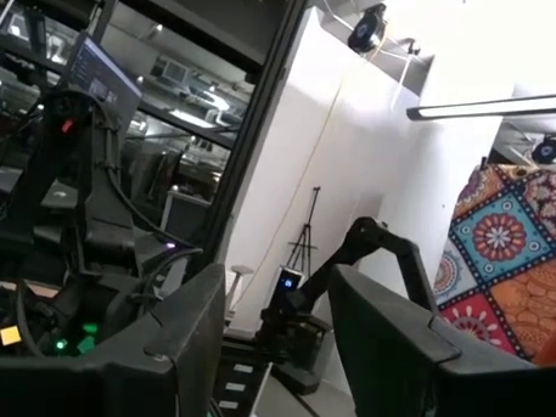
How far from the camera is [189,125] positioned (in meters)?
3.612

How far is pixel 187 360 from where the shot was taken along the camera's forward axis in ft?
0.205

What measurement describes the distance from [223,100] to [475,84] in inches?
82.20

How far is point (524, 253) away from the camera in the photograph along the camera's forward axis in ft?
5.740

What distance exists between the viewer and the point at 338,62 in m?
3.114

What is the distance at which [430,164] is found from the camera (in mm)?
3329

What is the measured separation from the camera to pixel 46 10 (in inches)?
116.02

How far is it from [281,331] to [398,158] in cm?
293.4

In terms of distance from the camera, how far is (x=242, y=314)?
11.884 ft

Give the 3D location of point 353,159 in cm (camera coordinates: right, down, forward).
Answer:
(65.6, -43.0, 356.2)

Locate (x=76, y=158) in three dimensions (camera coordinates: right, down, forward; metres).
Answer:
(-0.313, -0.077, 0.585)

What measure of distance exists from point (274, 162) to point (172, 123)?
1.038 metres

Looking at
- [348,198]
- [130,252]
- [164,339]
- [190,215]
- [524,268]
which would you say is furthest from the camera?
[348,198]

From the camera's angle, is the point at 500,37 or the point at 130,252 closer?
the point at 130,252

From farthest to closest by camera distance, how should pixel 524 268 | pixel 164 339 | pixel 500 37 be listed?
pixel 500 37, pixel 524 268, pixel 164 339

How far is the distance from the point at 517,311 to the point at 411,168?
1.901 m

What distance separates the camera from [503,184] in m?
1.876

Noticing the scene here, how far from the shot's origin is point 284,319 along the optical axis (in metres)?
0.897

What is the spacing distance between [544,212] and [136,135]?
3.036 m

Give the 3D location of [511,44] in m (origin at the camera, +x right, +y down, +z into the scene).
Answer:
(1.547, -1.094, 2.758)

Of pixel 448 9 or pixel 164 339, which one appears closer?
pixel 164 339

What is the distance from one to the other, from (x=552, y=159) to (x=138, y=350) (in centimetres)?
447.0

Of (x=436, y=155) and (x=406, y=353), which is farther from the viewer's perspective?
(x=436, y=155)
